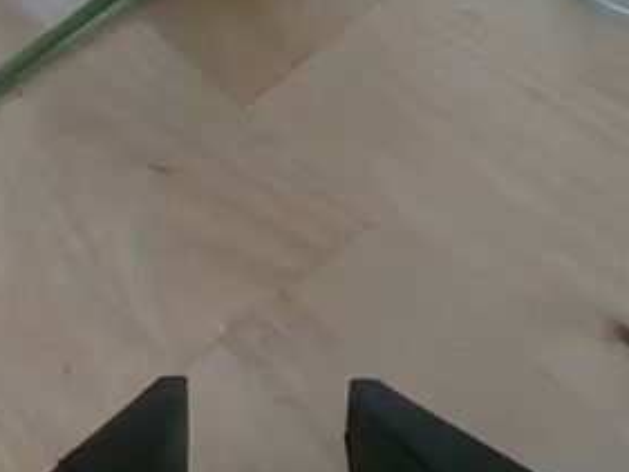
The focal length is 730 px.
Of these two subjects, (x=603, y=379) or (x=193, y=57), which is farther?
(x=193, y=57)

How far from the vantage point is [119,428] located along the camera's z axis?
3.17 inches

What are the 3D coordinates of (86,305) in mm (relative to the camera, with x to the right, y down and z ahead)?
(-48, 14, 146)

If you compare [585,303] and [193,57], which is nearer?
[585,303]

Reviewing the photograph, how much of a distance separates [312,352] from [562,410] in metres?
0.040

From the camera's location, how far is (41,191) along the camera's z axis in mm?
169

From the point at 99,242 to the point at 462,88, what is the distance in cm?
8.2

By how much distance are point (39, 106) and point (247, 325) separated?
0.319 feet

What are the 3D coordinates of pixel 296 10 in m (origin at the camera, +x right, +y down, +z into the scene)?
(-0.005, -0.055, 0.182)

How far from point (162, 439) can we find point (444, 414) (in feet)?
0.172

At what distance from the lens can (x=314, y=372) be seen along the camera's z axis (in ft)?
0.410

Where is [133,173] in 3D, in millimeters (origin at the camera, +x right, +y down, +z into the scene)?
(-42, -15, 164)

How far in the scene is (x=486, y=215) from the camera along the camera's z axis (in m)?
0.135

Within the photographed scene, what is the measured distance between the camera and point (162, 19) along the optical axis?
19.5 centimetres

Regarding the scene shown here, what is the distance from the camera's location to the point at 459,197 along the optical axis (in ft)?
0.455

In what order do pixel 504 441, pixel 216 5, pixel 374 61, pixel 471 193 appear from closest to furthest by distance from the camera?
pixel 504 441 < pixel 471 193 < pixel 374 61 < pixel 216 5

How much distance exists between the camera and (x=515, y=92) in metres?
0.150

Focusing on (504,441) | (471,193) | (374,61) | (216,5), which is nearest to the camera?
(504,441)

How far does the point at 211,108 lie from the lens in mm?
170

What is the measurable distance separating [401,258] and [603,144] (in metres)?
0.040

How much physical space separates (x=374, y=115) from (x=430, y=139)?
0.047 ft

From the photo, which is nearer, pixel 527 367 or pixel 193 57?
pixel 527 367

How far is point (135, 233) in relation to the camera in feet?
0.504
